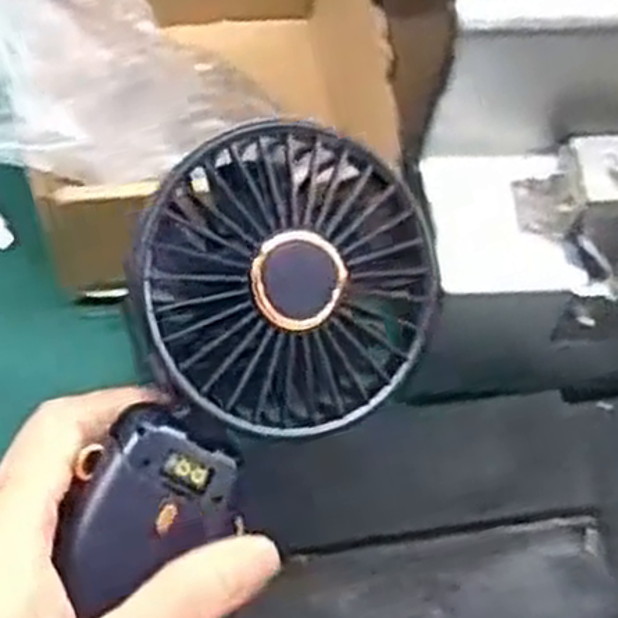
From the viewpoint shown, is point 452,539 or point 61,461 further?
point 452,539

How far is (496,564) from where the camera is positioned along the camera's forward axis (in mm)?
383

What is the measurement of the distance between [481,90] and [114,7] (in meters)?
0.152

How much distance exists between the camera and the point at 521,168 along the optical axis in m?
0.397

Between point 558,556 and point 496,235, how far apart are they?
0.376 ft

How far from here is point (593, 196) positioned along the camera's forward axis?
0.371m

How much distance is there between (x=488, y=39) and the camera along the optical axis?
1.172 feet

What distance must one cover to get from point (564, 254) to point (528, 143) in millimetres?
48

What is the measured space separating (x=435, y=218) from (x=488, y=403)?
72mm

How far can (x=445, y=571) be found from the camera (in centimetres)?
37.9

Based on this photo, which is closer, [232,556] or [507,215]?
[232,556]

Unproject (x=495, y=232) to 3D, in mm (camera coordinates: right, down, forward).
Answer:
(64, -26, 390)

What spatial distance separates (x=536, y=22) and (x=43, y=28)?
0.178 m

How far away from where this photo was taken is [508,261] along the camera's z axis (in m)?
0.386

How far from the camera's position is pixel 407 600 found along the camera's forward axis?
370 mm

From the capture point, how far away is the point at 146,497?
0.296 m

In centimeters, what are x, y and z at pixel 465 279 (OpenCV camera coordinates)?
(5.3, -0.9, 38.1)

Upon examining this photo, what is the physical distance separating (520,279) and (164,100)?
156mm

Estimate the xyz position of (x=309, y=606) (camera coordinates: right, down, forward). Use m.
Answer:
(0.000, 0.102, 0.368)

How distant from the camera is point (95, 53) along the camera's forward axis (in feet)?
1.359
